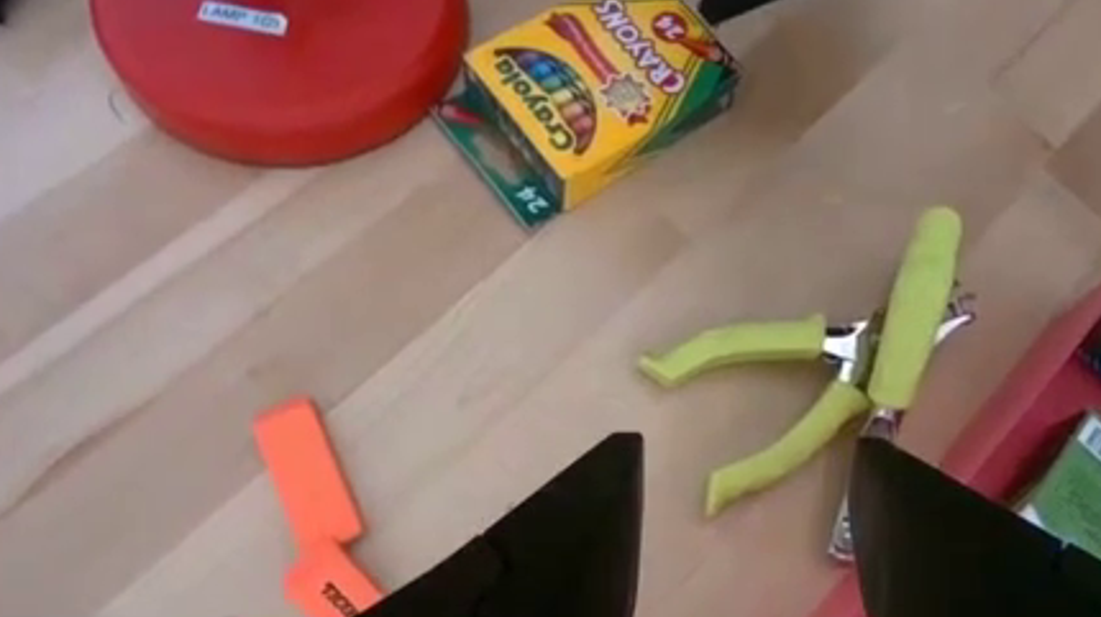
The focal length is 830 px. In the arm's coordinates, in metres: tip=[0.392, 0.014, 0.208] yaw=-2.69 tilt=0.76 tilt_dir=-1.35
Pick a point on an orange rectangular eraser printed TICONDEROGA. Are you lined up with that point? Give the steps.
Orange rectangular eraser printed TICONDEROGA: at (290, 433)
Going straight down, the gripper lands at: (576, 593)
Error right in the image: about -0.106 m
Error up in the image: about 0.052 m
Image right, in the arm's axes = (cos(yaw), sin(yaw)) = (cos(-2.69), sin(-2.69)) = (-0.900, -0.436)
Image up, in the arm's axes = (-sin(yaw), cos(yaw)) = (0.436, -0.900)
Move = error right * image right + error up * image up = -0.106 * (-0.900, -0.436) + 0.052 * (0.436, -0.900) = (0.118, -0.001) m
Target = tip + move = (0.392, 0.014) + (0.118, -0.001) = (0.510, 0.013) m
Length of the move = sqrt(0.118^2 + (-0.001)^2) = 0.118 m
Lined up (within 0.02 m)? 0.118 >= 0.02, so no
